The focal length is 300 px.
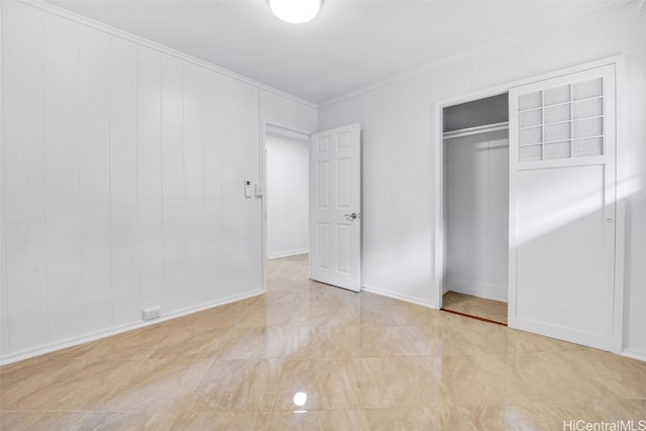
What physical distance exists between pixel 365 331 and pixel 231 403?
1257 millimetres

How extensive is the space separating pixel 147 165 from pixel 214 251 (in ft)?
3.46

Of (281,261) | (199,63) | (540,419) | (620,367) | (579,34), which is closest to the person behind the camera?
(540,419)

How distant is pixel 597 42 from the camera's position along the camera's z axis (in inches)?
87.2

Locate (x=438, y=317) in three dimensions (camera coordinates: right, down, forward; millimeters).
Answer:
(1109, 978, 2846)

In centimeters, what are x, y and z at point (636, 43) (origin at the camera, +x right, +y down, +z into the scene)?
(218, -120, 207)

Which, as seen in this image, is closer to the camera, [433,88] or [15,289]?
[15,289]

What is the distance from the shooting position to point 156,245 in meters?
2.72

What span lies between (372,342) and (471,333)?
2.84ft

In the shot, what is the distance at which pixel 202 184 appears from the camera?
9.93 feet

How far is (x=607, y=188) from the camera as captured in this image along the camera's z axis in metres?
2.14

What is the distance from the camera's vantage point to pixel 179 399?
1637mm

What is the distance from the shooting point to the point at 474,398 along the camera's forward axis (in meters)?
1.64

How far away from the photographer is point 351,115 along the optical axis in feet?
12.7

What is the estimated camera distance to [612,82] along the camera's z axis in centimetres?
212

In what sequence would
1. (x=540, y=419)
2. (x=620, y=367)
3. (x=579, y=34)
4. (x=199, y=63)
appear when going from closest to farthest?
(x=540, y=419), (x=620, y=367), (x=579, y=34), (x=199, y=63)

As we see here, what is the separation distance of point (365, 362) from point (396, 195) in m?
1.96

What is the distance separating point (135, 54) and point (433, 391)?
3.41 m

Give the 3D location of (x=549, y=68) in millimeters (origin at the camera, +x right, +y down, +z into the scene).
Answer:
(1845, -1200, 2414)

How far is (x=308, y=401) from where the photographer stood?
5.32ft

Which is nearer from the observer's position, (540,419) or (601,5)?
(540,419)

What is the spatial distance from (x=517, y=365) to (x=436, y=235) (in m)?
1.35

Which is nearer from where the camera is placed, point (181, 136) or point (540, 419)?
point (540, 419)
